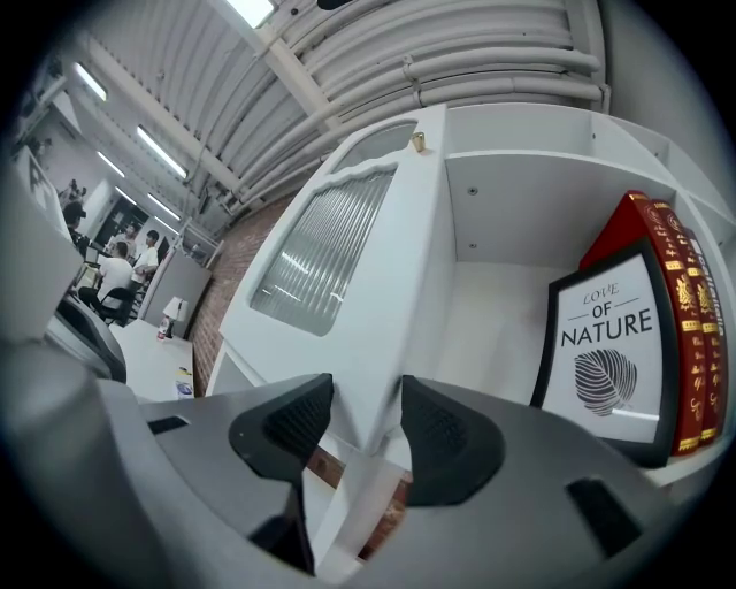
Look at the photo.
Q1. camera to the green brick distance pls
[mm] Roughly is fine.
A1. I can't tell, because I don't see any green brick.

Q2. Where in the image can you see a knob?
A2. (416, 142)

